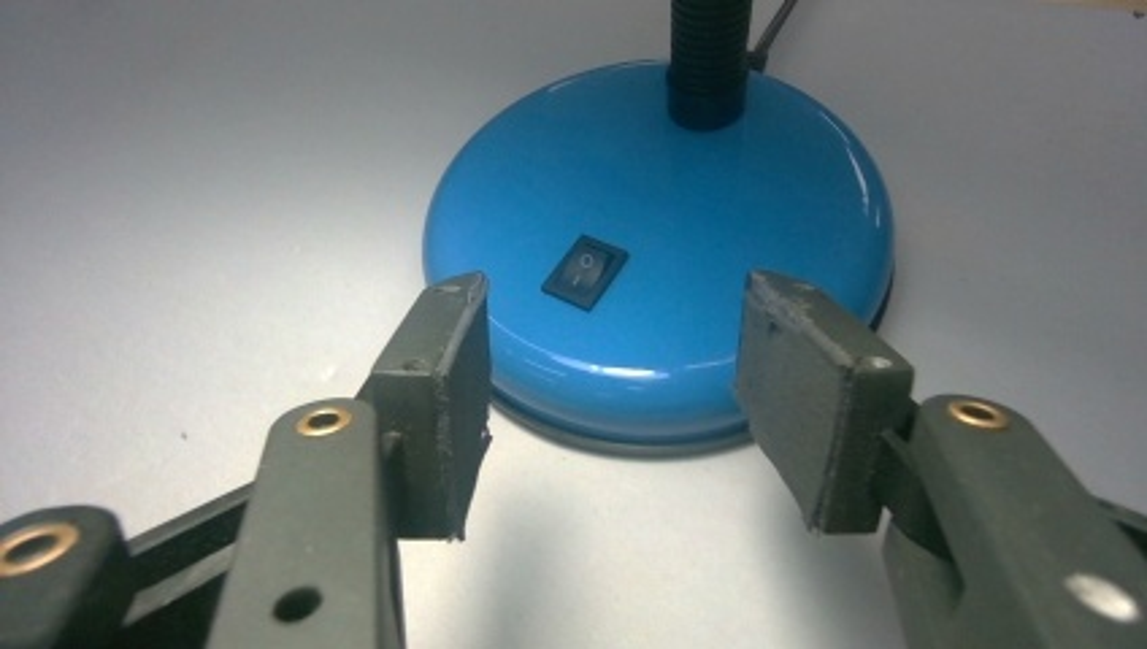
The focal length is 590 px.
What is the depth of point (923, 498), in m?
0.068
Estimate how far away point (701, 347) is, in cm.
14.3
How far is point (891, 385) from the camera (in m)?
0.073
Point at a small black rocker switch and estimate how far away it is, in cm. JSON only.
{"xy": [588, 271], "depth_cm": 15.7}
